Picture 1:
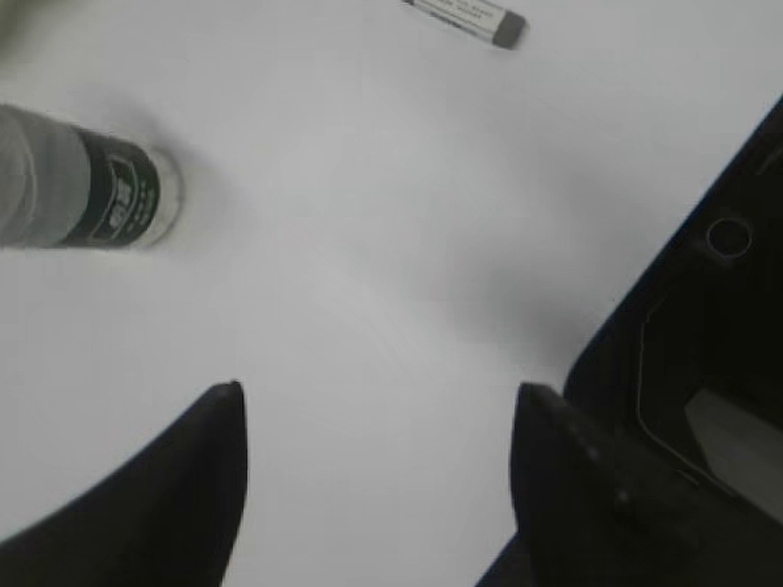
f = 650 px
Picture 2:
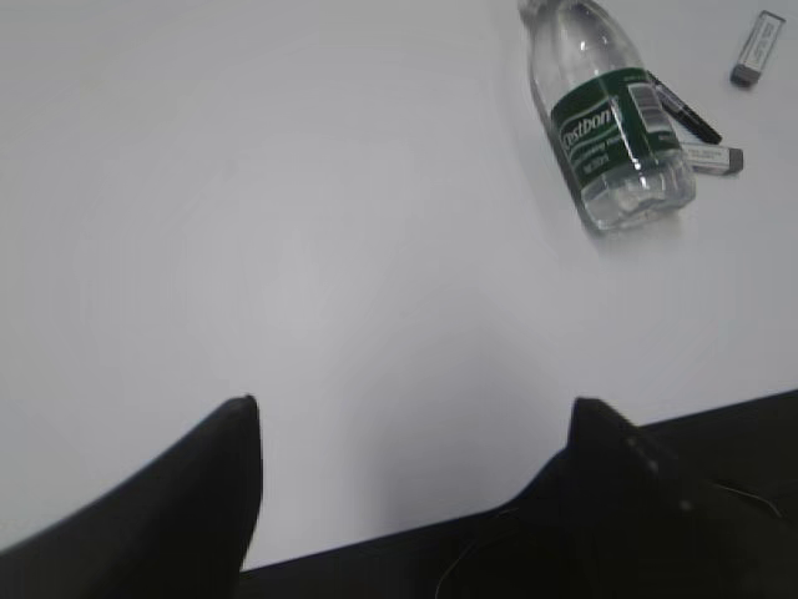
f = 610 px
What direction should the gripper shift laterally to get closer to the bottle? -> right
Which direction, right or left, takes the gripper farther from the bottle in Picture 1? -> right
